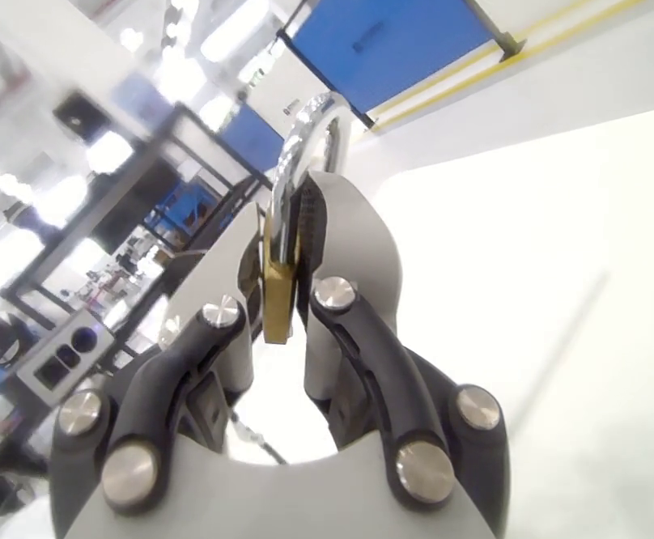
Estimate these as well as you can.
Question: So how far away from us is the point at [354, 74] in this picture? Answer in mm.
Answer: 2986 mm or so.

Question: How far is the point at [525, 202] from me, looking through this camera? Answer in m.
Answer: About 0.441 m from the camera.

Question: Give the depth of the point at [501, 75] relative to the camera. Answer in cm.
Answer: I'd say 207.8 cm.

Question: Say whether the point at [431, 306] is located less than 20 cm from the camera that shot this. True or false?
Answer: false

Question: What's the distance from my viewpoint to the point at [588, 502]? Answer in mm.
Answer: Its depth is about 245 mm.

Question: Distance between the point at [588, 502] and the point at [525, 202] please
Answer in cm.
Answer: Best guess: 29.4 cm.

